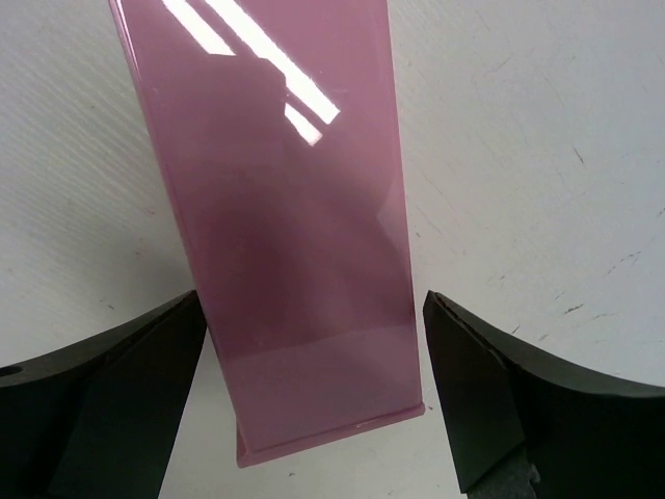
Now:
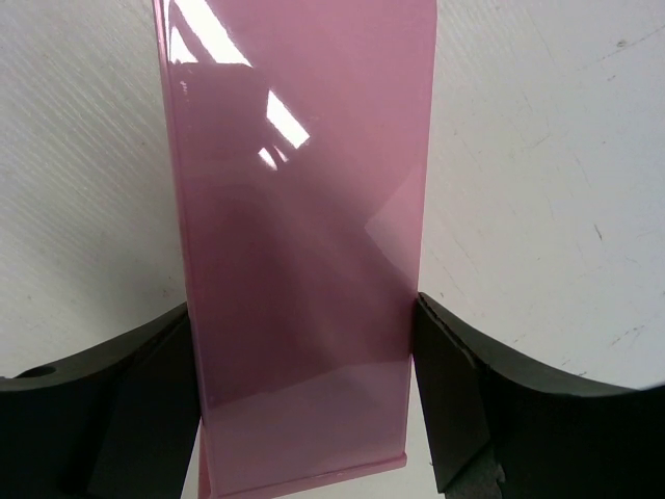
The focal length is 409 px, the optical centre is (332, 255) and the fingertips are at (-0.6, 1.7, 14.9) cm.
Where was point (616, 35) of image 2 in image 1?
out of view
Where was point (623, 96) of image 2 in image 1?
[589, 3]
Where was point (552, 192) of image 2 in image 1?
[522, 117]
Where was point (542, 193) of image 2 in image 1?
[512, 119]
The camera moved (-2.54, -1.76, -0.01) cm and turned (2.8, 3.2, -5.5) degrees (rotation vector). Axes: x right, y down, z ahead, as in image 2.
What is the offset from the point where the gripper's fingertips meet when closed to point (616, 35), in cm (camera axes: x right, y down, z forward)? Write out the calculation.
Match in image 1: out of view, so can't triangulate
Estimated depth ≈ 19.2 cm
Right of the camera ≈ 13.5 cm
Down from the camera ≈ -10.5 cm
From the fingertips = (right, down, depth) - fingertips = (13.5, -10.5, 19.2) - (-0.6, 1.7, 14.9) = (14.1, -12.2, 4.3) cm
Is that point where the fingertips would close? no
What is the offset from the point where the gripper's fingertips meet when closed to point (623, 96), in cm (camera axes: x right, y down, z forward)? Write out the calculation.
Match in image 1: (589, 3)
Lens distortion: small
Corrected for the turn = (589, 3) rotated by (-2.8, -3.2, 5.5) degrees = (572, 60)
Parallax in x = 572 - 623 = -51 px
Pixels from centre = 572 - 332 = 240 px
Depth = (focal length · move right - pixels from centre · move ahead) / parallax = (409 · (-2.54) - 240 · (-0.01)) / (-51) = (-1038.86 - (-2.4)) / (-51) = -1036.46 / (-51) = 20.3 cm
Right of the camera ≈ 14.7 cm
Down from the camera ≈ -8.1 cm
From the fingertips = (right, down, depth) - fingertips = (14.7, -8.1, 20.3) - (-0.6, 1.7, 14.9) = (15.3, -9.8, 5.4) cm
Is that point where the fingertips would close? no
